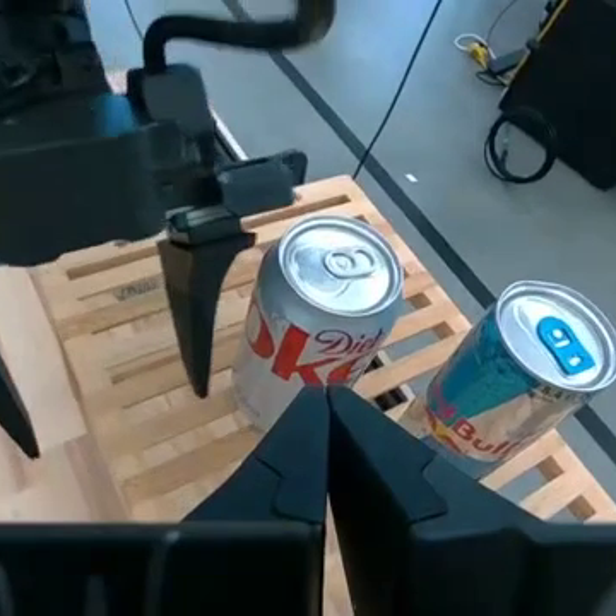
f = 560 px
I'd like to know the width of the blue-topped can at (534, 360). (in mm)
It measures about 51 mm.
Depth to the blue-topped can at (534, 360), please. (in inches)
About 8.2 in.
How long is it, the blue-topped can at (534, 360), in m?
My estimate is 0.090 m.
